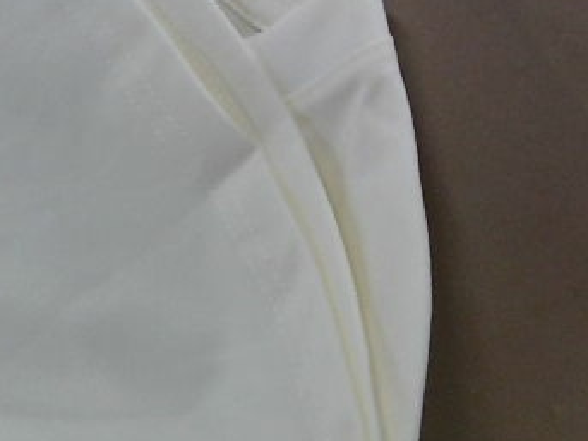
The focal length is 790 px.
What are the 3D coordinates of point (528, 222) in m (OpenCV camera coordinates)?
(0.060, 0.000, 0.202)

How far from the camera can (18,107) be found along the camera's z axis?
227 millimetres

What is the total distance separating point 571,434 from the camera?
0.670 feet

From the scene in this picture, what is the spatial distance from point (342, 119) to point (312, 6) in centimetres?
3.2

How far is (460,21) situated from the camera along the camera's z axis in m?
0.202

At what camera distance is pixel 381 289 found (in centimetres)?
18.7

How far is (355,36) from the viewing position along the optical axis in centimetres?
20.6

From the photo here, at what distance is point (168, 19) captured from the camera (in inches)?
8.40

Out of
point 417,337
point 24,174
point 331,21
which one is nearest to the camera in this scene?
point 417,337

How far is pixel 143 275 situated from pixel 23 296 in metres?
0.039

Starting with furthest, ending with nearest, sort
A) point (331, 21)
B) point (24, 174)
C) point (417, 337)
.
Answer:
point (24, 174) → point (331, 21) → point (417, 337)

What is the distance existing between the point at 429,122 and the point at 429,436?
0.268 feet

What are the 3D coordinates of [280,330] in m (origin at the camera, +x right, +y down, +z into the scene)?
(-0.003, 0.027, 0.201)

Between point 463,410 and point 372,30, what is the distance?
102mm

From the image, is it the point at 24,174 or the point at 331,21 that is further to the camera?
the point at 24,174

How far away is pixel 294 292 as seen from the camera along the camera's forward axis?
0.196 metres

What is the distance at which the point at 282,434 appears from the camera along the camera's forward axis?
205mm

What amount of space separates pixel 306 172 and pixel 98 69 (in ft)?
0.217

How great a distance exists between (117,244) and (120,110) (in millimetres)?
38

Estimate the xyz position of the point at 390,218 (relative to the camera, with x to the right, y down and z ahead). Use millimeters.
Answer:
(24, 0, 195)

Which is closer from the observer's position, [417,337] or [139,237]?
[417,337]

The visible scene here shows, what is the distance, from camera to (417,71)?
0.205 metres

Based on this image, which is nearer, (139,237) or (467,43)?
(467,43)
